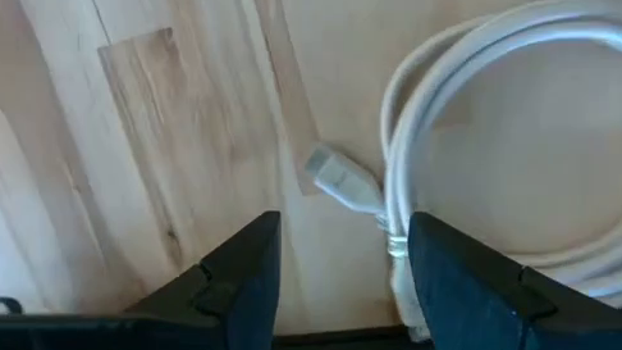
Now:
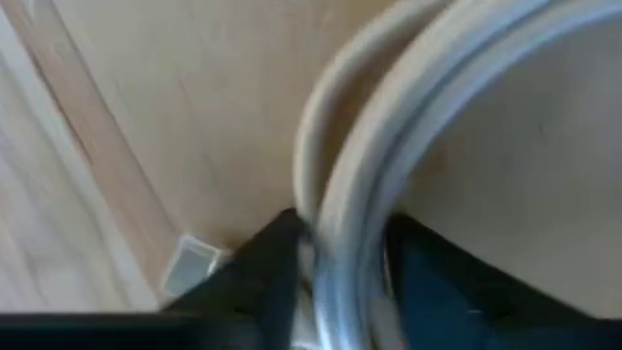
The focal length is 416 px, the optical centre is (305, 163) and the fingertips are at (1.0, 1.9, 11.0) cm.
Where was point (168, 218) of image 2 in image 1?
[316, 133]
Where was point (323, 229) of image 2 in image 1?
[394, 145]
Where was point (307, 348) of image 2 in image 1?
[376, 214]
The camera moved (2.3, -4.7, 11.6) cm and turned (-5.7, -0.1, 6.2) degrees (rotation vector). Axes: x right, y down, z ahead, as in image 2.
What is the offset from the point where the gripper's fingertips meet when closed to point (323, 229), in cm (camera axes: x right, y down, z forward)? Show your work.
In image 1: (394, 145)
Lens distortion: small
Without the rotation = (394, 145) rotated by (5.7, 0.1, -6.2) degrees = (391, 94)
Parallax in y = 94 - 229 = -135 px
Pixels from centre = 94 - 163 = -69 px
Depth = (focal length * move down - pixels from centre * move ahead) / parallax = (416 * (-4.7) - (-69) * 11.6) / (-135) = (-1955.2 - (-800.4)) / (-135) = -1154.8 / (-135) = 8.6 cm
Right of the camera = (x - centre x) * depth / focal length = (323 - 305) * 8.6 / 416 = 0.4 cm
Down from the camera = (y - centre y) * depth / focal length = (229 - 163) * 8.6 / 416 = 1.4 cm
Offset = (right, down, depth) - fingertips = (0.4, 1.4, 8.6) - (1.0, 1.9, 11.0) = (-0.6, -0.5, -2.4) cm
Would the fingertips close on that exact spot? maybe
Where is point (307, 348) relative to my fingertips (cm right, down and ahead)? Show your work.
In image 1: (376, 214)
Lens distortion: small
Without the rotation = (376, 214) rotated by (5.7, 0.1, -6.2) degrees = (379, 165)
Parallax in y = 165 - 348 = -183 px
Pixels from centre = 165 - 163 = 2 px
Depth = (focal length * move down - pixels from centre * move ahead) / parallax = (416 * (-4.7) - 2 * 11.6) / (-183) = (-1955.2 - 23.2) / (-183) = -1978.4 / (-183) = 10.8 cm
Right of the camera = (x - centre x) * depth / focal length = (307 - 305) * 10.8 / 416 = 0.1 cm
Down from the camera = (y - centre y) * depth / focal length = (348 - 163) * 10.8 / 416 = 4.8 cm
Offset = (right, down, depth) - fingertips = (0.1, 4.8, 10.8) - (1.0, 1.9, 11.0) = (-0.9, 2.9, -0.2) cm
Would the fingertips close on that exact spot? no
